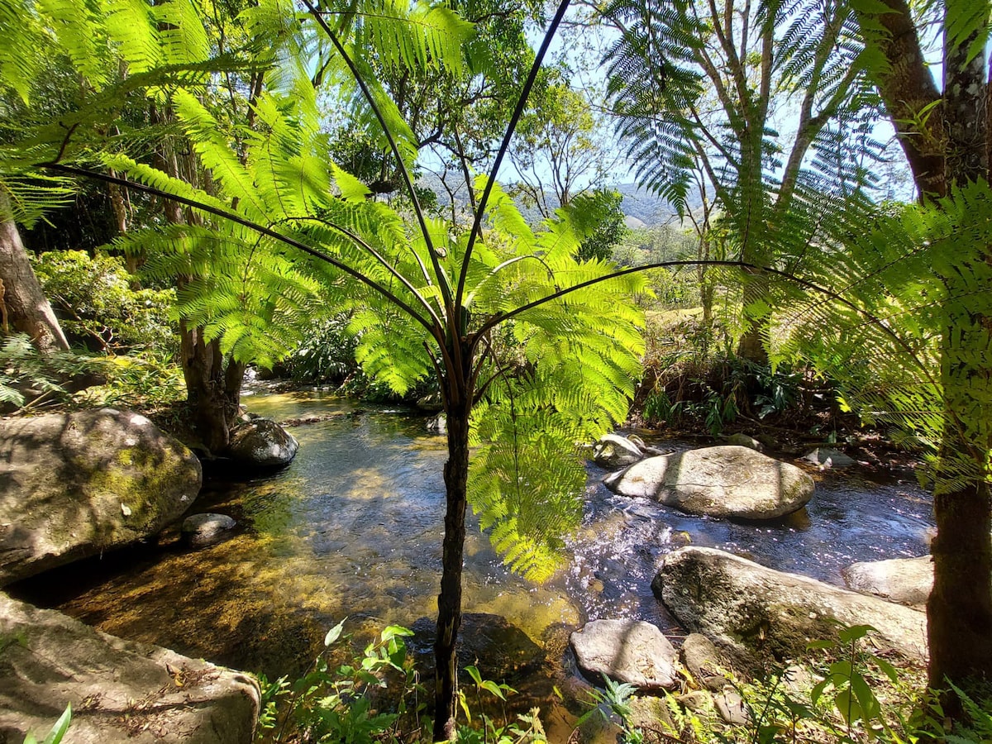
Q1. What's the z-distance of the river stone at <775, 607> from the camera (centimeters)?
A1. The river stone at <775, 607> sits about 247 centimeters away.

